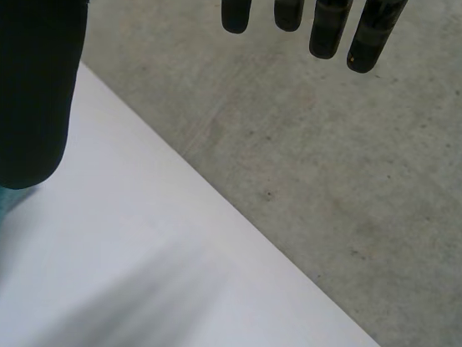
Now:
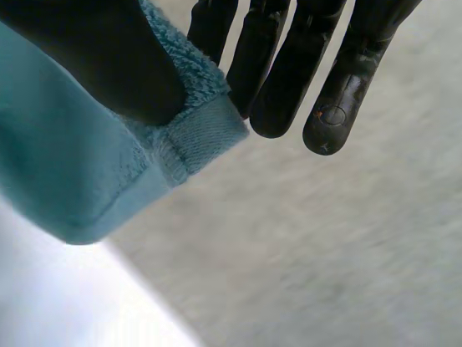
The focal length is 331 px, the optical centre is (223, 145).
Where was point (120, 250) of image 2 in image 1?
[312, 272]
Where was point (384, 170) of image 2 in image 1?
out of view
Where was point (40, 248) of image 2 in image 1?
[256, 275]
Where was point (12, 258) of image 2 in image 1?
[241, 284]
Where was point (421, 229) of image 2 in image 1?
out of view
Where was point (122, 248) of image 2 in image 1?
[313, 271]
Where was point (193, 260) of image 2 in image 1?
[386, 281]
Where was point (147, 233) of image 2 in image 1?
[336, 256]
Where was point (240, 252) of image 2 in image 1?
[437, 274]
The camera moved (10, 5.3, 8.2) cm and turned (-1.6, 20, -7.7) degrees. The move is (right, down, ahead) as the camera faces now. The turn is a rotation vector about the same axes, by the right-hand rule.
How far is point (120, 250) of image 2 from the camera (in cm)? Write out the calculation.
Match in image 1: (312, 272)
Lens distortion: small
Corrected for the turn = (312, 272) rotated by (1.6, -20, 7.7) degrees = (178, 262)
Shift in x = 178 - 120 = 58 px
Pixels from centre = 178 - 223 = -45 px
Depth = (focal length * move right - pixels from centre * move ahead) / shift = (331 * 10 - (-45) * 8.2) / 58 = (3310 - (-369)) / 58 = 3679 / 58 = 63.4 cm
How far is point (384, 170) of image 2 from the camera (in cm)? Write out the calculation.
Match in image 1: out of view, so can't triangulate
Depth by eye: about 58.2 cm
